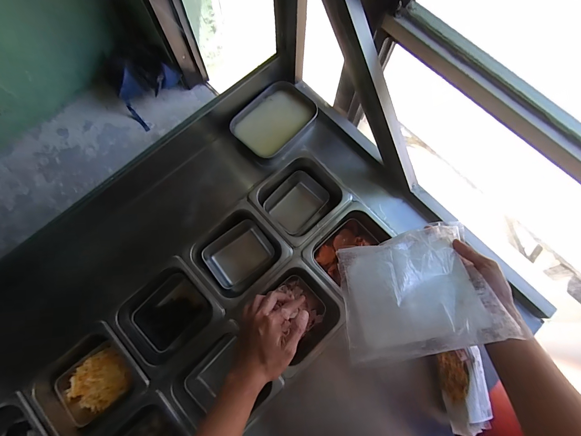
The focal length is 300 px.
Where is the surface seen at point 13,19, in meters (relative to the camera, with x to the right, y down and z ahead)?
(-1.120, -0.801, 1.202)

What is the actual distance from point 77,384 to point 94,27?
1.615 m

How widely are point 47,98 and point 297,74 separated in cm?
149.8

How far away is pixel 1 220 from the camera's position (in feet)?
4.640

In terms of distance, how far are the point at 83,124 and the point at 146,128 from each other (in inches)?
12.37

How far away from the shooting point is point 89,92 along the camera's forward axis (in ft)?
5.096

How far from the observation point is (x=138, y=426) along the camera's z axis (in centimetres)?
55.5

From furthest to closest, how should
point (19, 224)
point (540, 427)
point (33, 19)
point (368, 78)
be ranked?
1. point (19, 224)
2. point (33, 19)
3. point (368, 78)
4. point (540, 427)

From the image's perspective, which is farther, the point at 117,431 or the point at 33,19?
the point at 33,19

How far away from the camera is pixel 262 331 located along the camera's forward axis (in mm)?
465

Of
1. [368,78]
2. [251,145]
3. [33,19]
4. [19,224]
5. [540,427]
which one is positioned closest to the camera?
[540,427]

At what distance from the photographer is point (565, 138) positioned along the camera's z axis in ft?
1.310

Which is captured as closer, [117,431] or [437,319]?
[437,319]

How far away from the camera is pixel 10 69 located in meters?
1.288

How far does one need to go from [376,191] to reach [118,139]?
1.434 meters

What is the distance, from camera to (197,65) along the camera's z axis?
1494 millimetres

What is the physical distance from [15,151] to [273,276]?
165.2 centimetres

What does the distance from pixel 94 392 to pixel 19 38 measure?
1489 mm

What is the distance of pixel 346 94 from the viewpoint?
66.7 cm

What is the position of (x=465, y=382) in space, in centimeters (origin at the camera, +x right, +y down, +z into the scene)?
(28.8, 27.1, 48.9)

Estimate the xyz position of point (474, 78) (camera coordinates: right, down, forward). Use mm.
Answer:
(265, -202, 429)

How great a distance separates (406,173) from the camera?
0.598 metres
